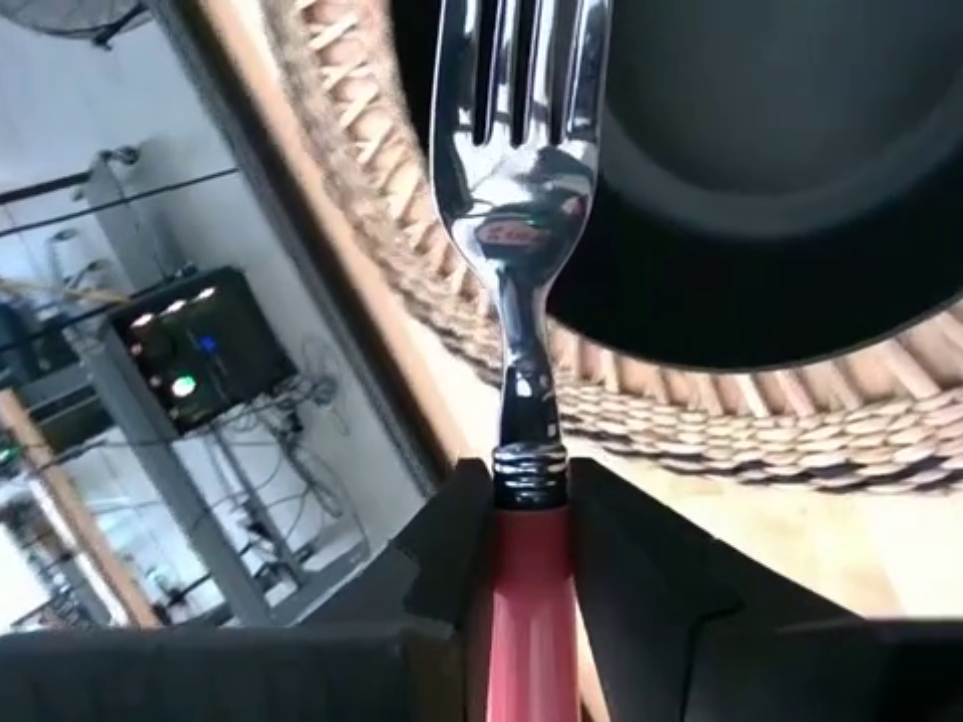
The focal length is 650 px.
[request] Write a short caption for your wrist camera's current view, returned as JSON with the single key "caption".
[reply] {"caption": "A robot gripper with a piece of cutlery above a table set with a dark plate on a woven mat"}
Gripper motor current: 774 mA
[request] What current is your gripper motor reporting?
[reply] My gripper motor is reporting 774 mA.
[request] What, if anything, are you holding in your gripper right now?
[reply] I'm holding a metal fork by its red handle.
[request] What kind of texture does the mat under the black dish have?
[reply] Woven, wicker-like
